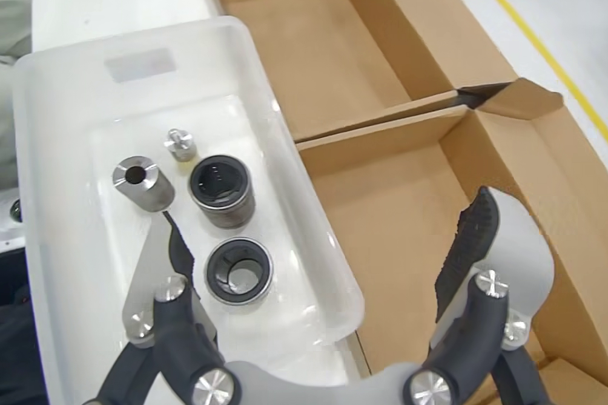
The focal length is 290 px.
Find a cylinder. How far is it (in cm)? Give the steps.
Position in the image: (139, 178)
Endpoints: (119, 163), (171, 203)
Apparent size = √((171 - 119)² + (203 - 163)²) = 66 px
Physical size ≈ 5.9 cm
Depth = focal length × physical size / apparent size = 290 × 5.9 / 66 = 25.9 cm
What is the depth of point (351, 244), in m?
0.318
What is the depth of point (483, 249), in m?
0.083
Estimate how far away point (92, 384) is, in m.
0.229
